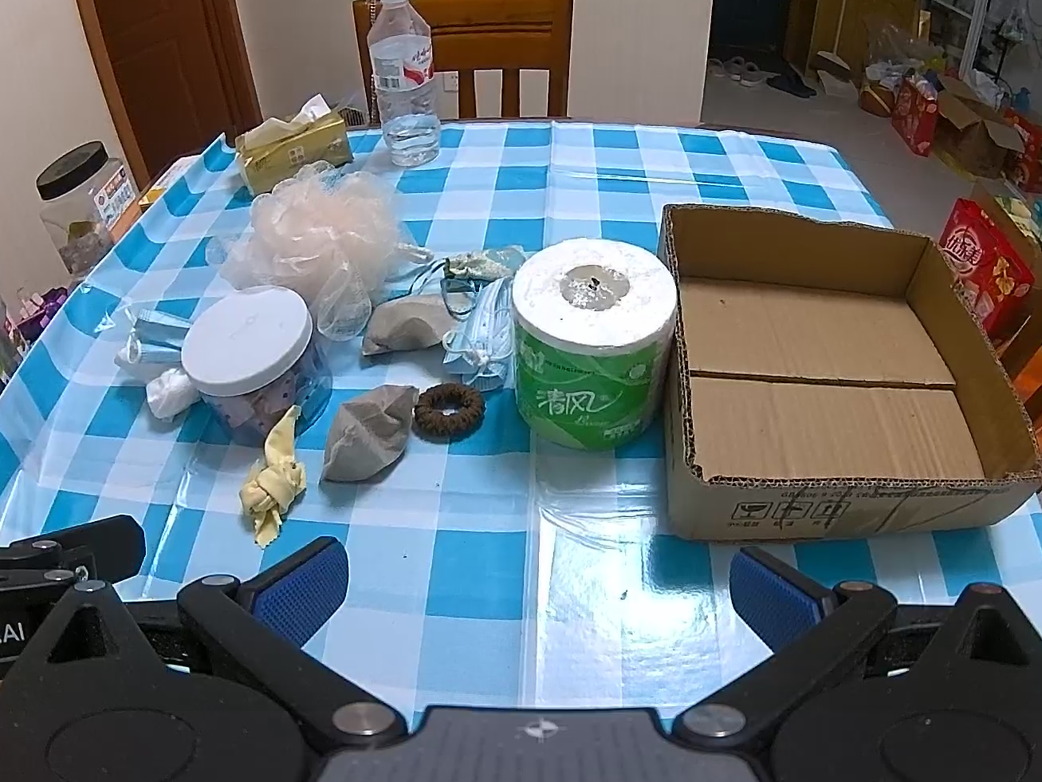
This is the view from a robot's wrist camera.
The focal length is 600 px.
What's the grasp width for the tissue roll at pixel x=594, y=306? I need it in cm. 9.0 centimeters.
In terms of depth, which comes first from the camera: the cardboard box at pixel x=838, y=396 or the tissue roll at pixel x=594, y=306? The tissue roll.
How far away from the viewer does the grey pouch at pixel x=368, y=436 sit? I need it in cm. 35.6 centimeters.
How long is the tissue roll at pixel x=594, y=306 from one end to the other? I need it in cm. 13.6 centimeters.
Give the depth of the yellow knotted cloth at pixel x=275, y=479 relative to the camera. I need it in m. 0.351 meters.
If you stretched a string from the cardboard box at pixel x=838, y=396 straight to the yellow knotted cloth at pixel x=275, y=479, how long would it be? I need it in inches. 15.6 inches.
